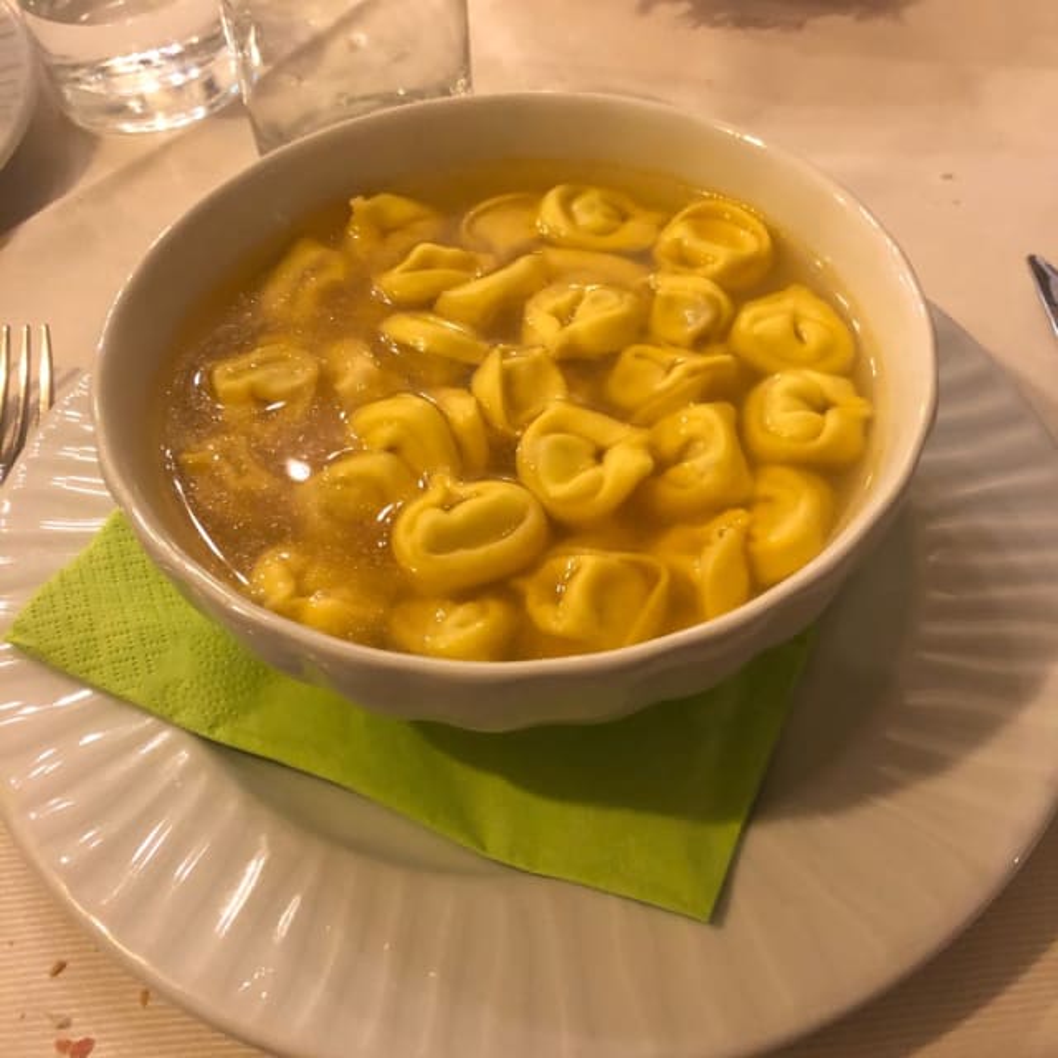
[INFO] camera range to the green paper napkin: 34.4 centimeters.
